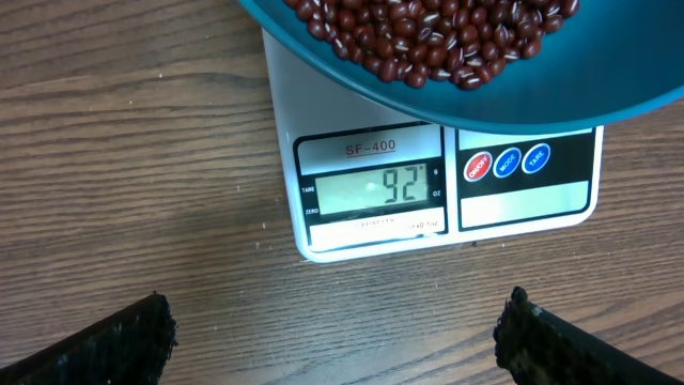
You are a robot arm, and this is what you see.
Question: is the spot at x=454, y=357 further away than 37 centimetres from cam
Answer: Nope

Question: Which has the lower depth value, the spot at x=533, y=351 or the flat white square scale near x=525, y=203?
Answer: spot at x=533, y=351

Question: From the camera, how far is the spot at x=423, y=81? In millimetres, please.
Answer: 125

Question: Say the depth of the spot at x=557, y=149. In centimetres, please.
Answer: 16.4

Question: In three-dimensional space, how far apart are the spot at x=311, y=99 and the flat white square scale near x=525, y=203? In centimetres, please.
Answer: 11.5

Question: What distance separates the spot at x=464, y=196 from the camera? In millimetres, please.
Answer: 167

